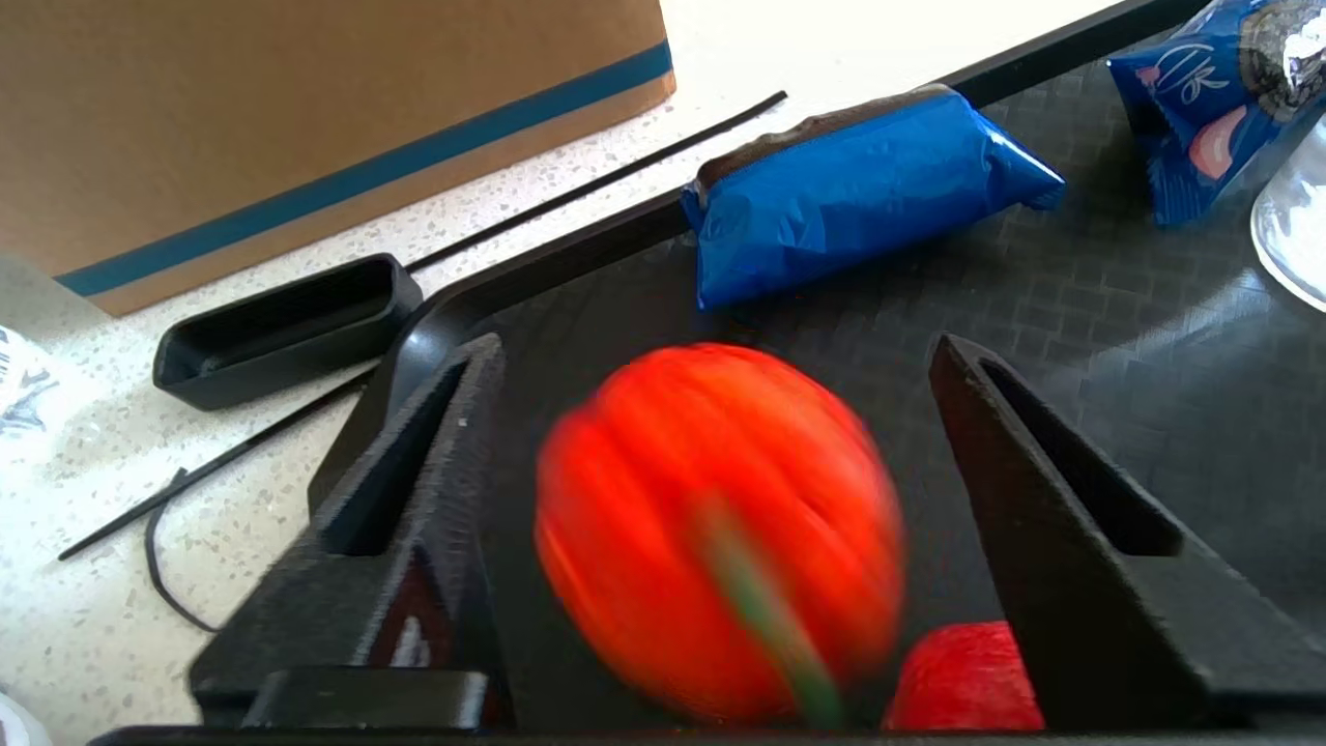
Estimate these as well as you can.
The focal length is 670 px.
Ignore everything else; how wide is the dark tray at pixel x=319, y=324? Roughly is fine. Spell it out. four centimetres
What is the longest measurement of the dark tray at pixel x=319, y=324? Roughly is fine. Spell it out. ten centimetres
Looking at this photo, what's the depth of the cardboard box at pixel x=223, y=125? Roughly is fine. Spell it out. twenty-five centimetres
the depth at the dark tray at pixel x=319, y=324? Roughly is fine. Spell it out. twenty-eight centimetres
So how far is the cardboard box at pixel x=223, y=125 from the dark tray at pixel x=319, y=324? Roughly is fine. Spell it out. eight centimetres
